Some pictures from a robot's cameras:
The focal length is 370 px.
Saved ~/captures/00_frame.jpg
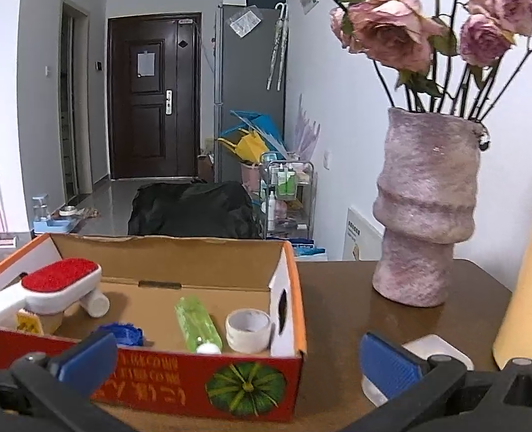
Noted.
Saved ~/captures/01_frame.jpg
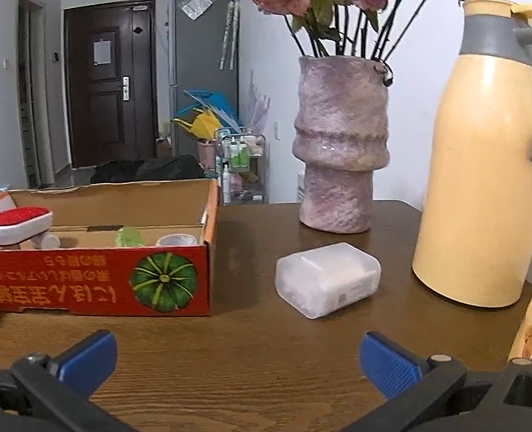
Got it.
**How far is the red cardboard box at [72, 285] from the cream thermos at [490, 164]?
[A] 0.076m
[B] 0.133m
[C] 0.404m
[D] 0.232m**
[C]

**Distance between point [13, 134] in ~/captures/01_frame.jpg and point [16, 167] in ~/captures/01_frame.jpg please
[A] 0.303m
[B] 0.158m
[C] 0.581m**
[A]

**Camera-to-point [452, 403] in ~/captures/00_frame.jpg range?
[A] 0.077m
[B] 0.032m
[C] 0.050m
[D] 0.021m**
[A]

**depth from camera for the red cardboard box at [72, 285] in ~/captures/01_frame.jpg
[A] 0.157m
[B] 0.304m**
[B]

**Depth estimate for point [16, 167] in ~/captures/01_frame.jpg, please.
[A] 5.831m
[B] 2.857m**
[B]

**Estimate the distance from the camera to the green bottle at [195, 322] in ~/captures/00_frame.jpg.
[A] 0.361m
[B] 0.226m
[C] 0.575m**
[A]

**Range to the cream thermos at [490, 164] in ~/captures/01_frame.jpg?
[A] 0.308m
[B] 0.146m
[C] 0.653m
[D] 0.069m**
[A]

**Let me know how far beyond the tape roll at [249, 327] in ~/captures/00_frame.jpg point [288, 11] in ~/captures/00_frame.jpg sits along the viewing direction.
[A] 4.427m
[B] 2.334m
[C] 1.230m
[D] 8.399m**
[B]

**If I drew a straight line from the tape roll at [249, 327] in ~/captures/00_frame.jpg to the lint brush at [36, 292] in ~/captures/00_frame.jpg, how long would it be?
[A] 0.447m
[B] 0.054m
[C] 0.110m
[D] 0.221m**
[D]

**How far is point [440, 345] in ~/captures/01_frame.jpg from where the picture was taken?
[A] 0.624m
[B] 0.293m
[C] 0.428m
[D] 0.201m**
[B]

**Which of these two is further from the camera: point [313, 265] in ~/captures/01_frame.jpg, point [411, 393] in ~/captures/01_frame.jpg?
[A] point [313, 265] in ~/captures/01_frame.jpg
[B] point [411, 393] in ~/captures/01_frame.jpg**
[A]

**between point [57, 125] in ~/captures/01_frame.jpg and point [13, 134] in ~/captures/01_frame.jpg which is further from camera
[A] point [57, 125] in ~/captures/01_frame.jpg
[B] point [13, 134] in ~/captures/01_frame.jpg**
[A]

